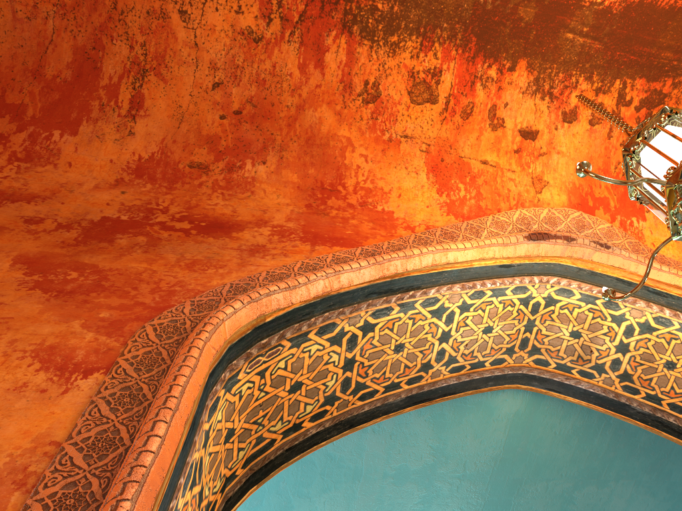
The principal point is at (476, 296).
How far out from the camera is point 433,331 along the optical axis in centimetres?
356

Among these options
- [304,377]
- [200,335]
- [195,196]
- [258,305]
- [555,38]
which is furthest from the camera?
[555,38]

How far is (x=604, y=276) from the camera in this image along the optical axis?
3812 mm

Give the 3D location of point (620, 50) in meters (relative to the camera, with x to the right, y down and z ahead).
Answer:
(0.97, -1.72, 3.97)

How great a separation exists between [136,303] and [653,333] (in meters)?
3.05

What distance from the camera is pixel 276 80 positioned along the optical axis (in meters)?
3.63

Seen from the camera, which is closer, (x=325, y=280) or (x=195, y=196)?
(x=325, y=280)

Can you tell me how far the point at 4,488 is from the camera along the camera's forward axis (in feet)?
5.01

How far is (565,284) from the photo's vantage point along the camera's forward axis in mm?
3877

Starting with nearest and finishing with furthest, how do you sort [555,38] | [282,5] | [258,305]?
[258,305] → [282,5] → [555,38]

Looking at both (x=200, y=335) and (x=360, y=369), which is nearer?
(x=200, y=335)

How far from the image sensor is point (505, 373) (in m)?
4.18

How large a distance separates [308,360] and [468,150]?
73.0 inches

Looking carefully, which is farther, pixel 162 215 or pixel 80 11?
pixel 80 11

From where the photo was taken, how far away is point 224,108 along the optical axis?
139 inches

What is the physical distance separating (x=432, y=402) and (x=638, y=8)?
296cm

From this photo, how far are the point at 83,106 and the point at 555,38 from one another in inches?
116

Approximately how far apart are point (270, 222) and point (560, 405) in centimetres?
264

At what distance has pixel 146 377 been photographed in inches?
77.3

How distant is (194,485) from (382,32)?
2916mm

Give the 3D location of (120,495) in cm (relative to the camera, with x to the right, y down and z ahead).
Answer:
(-93, 52, 148)

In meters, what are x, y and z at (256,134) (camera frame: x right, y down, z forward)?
(-1.40, -1.01, 3.55)

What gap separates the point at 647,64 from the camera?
4060mm
